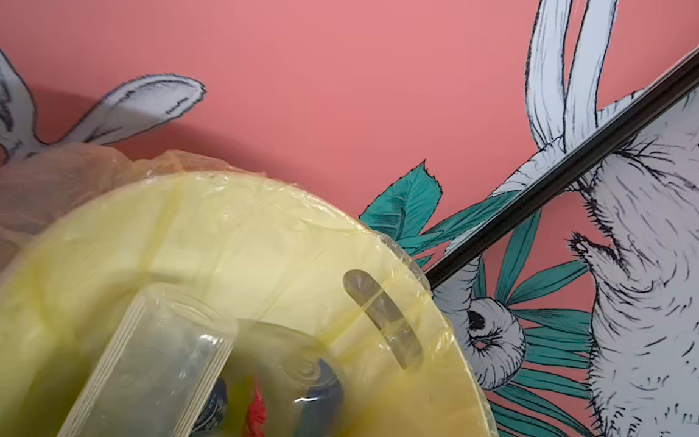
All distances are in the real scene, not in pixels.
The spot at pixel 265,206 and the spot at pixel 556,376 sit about 25 inches from each other.
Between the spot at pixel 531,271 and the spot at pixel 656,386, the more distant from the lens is the spot at pixel 531,271.
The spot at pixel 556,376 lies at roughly 27 inches from the camera.
